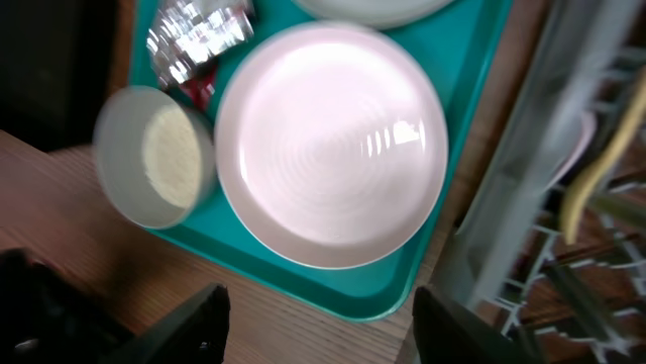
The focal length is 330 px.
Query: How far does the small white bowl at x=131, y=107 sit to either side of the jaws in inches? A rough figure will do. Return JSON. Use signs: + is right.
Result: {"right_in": -7}
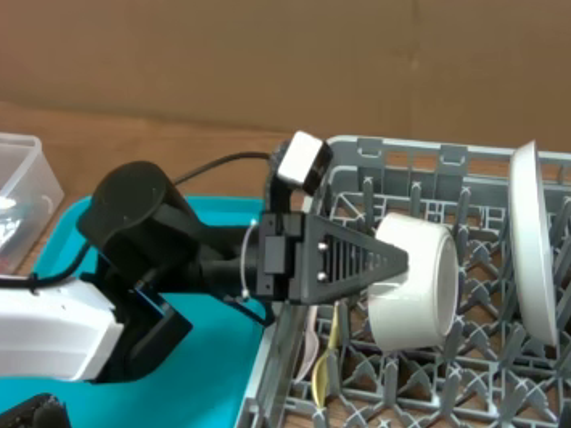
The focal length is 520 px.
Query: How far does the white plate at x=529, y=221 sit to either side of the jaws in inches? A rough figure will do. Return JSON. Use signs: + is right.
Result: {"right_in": 6}
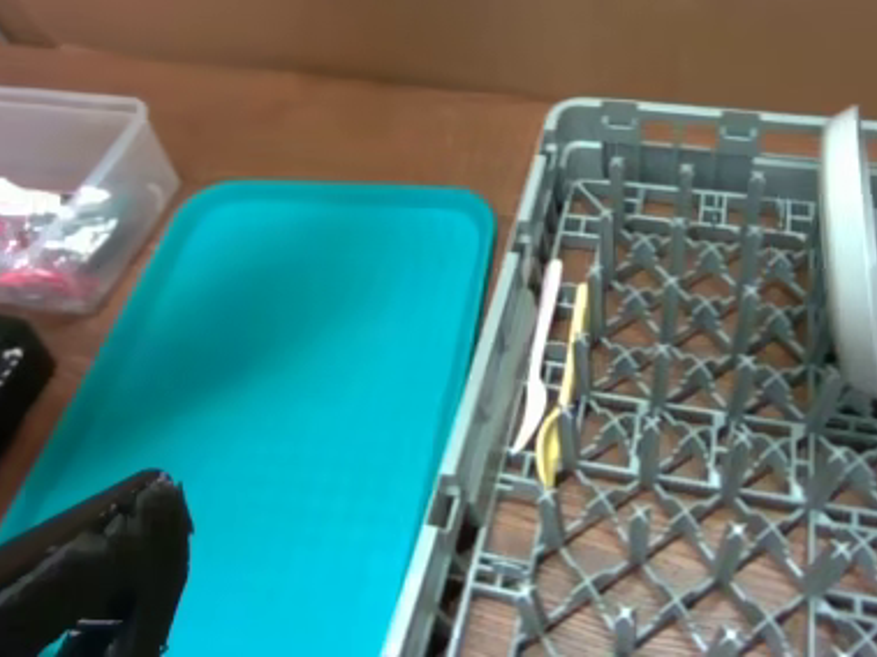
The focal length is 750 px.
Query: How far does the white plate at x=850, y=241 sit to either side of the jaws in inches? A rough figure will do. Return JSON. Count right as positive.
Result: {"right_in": 6}
